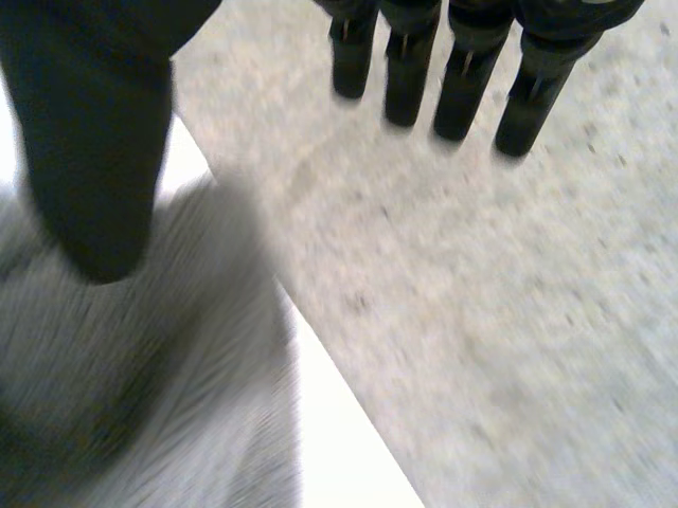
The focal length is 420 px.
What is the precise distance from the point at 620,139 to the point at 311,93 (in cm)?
37.0

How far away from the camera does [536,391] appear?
46.1cm

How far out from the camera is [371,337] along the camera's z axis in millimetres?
527

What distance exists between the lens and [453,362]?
492 mm

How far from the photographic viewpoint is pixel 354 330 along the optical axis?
53.5 centimetres

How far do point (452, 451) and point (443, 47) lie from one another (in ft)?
1.60

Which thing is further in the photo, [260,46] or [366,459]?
[260,46]

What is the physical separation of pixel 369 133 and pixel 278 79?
0.16 metres

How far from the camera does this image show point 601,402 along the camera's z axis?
1.443 ft

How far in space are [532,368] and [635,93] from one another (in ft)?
1.03

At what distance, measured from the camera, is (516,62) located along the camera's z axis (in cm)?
47.9

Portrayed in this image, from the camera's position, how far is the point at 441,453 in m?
0.49

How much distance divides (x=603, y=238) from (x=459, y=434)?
27.3 centimetres

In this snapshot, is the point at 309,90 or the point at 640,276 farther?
the point at 309,90

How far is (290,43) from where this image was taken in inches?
22.76

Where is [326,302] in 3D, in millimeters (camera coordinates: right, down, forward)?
(-11, 68, 548)

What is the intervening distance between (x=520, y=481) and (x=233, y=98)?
2.017 feet

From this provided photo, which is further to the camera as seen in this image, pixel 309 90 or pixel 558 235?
pixel 309 90

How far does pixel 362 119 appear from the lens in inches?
21.24

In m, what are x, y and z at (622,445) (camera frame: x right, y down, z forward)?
(0.300, 0.204, 0.432)

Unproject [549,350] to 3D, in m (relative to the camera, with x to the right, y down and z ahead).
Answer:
(0.236, 0.111, 0.458)
